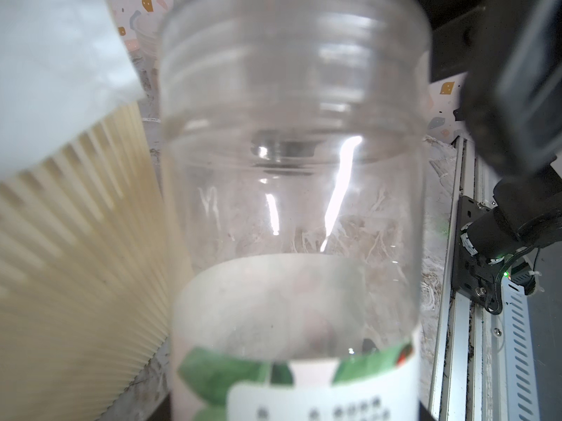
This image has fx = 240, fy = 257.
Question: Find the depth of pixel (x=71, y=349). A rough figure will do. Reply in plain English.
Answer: About 5 inches from the camera.

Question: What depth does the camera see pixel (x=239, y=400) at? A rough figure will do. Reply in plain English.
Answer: Maybe 2 inches.

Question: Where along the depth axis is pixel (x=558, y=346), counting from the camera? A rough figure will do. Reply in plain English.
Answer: About 12 inches.

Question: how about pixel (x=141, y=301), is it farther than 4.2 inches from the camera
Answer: yes

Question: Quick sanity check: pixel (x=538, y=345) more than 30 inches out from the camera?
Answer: no

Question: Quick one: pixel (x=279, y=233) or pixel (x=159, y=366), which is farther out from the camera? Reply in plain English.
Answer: That would be pixel (x=159, y=366).

